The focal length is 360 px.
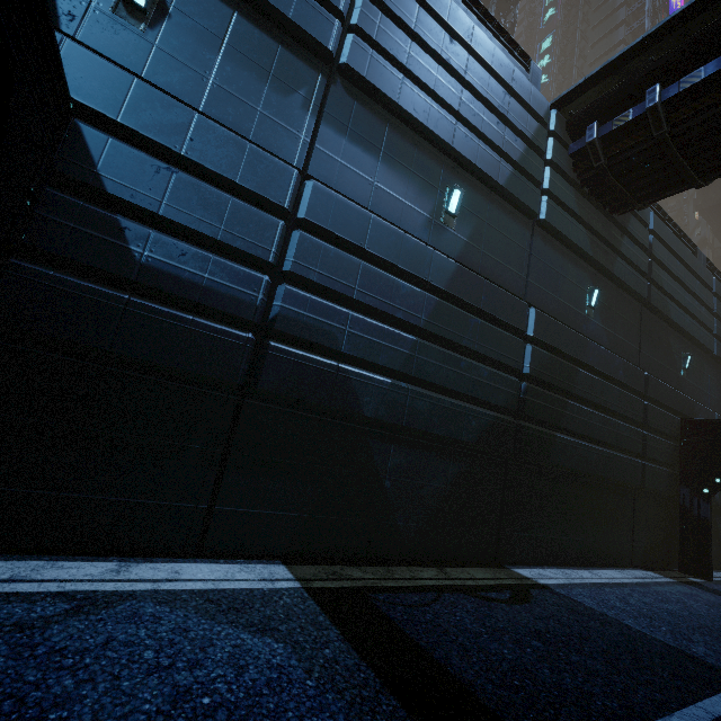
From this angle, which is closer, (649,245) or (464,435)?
(464,435)

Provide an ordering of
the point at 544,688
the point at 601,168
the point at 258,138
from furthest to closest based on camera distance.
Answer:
the point at 601,168 > the point at 258,138 > the point at 544,688

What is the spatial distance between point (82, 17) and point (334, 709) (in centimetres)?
799

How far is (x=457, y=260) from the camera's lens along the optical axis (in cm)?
781

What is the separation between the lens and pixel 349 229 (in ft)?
20.3

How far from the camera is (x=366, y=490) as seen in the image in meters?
6.17

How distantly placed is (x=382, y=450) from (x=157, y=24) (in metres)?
7.24

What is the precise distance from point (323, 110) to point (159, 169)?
324cm

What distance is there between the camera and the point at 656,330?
1265 cm

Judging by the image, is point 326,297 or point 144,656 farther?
point 326,297

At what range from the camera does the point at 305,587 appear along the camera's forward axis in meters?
4.60

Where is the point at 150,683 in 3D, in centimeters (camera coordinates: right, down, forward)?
(-147, 226, 253)

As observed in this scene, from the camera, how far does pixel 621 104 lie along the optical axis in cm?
908

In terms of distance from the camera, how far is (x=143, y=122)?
185 inches

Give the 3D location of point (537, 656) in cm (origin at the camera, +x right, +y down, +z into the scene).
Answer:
(201, 335, 408)

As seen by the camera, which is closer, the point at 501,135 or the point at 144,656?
the point at 144,656

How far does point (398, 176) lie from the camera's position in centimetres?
714

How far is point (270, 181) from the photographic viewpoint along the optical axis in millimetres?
5527

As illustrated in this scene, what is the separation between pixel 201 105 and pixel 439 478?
24.3ft

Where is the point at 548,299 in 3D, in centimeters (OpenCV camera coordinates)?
(491, -161, 943)

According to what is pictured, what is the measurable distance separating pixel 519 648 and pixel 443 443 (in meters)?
3.43

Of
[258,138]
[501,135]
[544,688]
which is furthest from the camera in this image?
[501,135]

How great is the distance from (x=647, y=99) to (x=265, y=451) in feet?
37.5
